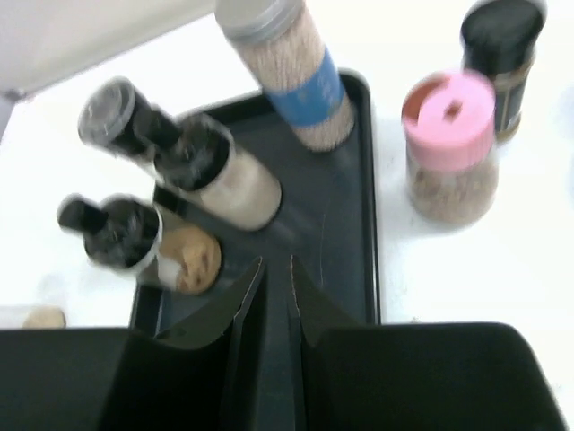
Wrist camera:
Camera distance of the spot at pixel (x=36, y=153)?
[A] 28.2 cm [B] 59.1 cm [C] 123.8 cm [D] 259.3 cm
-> B
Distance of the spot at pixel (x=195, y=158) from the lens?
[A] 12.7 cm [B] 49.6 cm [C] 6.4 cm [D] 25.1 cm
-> D
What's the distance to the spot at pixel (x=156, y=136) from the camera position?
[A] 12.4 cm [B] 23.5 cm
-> B
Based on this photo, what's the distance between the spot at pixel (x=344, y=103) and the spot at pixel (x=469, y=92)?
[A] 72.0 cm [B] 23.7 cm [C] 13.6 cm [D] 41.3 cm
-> C
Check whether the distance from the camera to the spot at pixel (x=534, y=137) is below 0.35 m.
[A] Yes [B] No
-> A
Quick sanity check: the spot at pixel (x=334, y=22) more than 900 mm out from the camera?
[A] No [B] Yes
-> A
